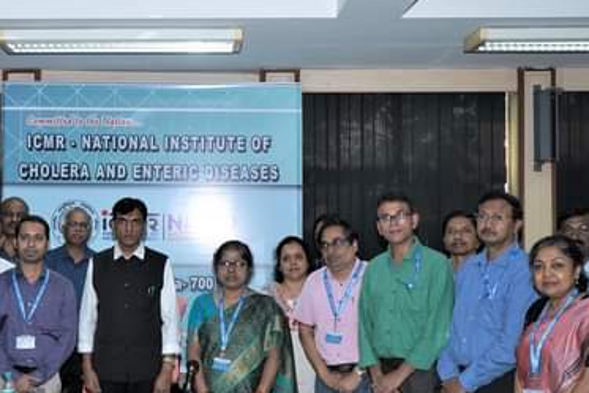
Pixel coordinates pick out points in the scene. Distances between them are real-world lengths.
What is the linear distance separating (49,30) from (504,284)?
9.90 feet

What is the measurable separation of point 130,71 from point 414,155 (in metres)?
2.21

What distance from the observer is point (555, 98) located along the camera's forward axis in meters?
6.39

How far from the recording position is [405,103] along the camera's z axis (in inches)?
253

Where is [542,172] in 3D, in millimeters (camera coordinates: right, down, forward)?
(1830, -168, 6431)

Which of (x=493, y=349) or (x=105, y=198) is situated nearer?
(x=493, y=349)

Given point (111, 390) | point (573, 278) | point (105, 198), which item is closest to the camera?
point (573, 278)

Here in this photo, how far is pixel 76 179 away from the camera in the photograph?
568cm

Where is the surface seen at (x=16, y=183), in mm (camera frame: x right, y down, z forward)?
(-1919, -90, 5620)

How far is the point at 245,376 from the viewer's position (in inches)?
164

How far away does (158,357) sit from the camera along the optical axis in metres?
4.40

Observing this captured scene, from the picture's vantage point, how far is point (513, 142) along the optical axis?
254 inches

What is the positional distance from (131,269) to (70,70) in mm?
2293

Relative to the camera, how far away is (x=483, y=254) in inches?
169

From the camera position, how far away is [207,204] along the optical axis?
19.2ft

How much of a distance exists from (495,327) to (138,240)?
187 centimetres

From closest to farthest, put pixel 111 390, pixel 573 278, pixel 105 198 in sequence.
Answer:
pixel 573 278
pixel 111 390
pixel 105 198

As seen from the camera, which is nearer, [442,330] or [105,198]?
[442,330]

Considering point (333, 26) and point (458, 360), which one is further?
point (333, 26)

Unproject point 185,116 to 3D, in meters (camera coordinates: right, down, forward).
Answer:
(-0.76, -0.56, 5.82)

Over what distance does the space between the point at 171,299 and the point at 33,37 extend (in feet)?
6.12

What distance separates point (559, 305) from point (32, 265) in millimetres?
2569

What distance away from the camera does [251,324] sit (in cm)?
416
